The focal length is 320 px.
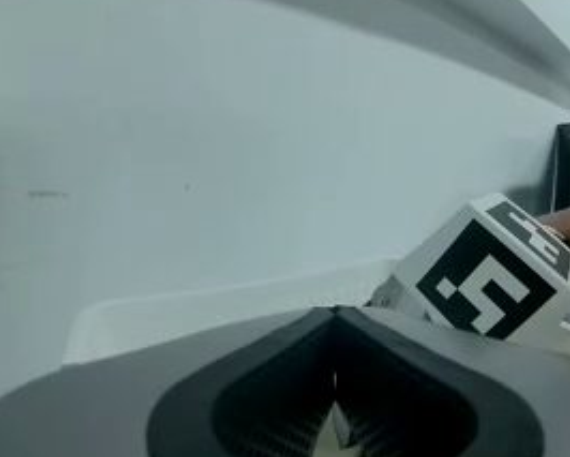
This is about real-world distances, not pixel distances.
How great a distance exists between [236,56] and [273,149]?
152mm

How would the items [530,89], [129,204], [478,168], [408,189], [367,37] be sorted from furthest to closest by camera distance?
[530,89], [478,168], [408,189], [367,37], [129,204]

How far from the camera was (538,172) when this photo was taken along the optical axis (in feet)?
3.62

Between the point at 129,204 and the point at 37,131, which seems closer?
the point at 37,131

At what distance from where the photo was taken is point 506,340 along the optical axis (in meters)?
0.14

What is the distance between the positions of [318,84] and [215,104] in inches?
7.08

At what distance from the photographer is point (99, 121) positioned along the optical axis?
0.37m

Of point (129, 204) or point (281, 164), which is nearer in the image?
point (129, 204)

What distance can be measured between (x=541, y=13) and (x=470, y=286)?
95.2 centimetres

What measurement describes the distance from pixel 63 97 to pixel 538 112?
1.46 m

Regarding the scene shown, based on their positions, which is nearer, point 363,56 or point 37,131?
point 37,131

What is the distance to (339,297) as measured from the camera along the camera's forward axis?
39.9 cm

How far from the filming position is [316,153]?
53.7 centimetres

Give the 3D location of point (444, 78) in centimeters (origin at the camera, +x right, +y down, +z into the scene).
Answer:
(37.9, -34.7, 65.0)

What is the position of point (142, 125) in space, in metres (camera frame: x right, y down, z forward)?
(-0.189, -0.126, 0.398)

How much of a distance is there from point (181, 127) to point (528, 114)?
118.8 centimetres

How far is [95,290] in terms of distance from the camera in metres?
0.43

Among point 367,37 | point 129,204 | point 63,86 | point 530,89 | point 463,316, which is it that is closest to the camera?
point 463,316

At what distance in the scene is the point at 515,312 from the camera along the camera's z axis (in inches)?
5.11

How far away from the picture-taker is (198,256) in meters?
0.49

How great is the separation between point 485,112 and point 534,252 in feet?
2.83

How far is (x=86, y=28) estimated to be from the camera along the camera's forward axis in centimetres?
32.4

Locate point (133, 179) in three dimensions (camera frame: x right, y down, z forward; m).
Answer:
(-0.200, -0.058, 0.416)
